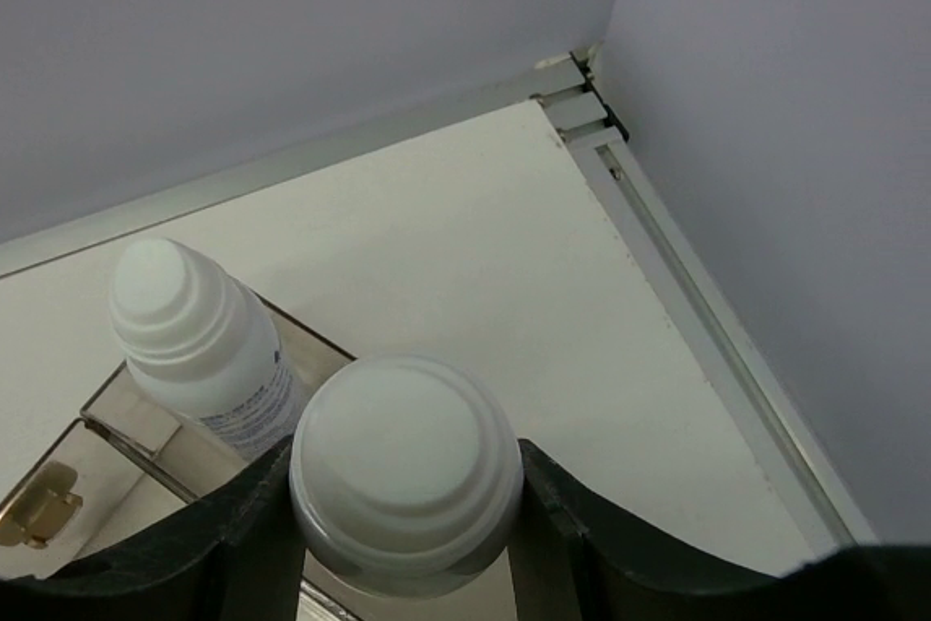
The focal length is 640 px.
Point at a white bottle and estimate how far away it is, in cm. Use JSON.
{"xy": [195, 335], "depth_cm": 16.0}
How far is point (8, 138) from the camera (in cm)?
31.4
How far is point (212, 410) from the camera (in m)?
0.182
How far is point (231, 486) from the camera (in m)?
0.110
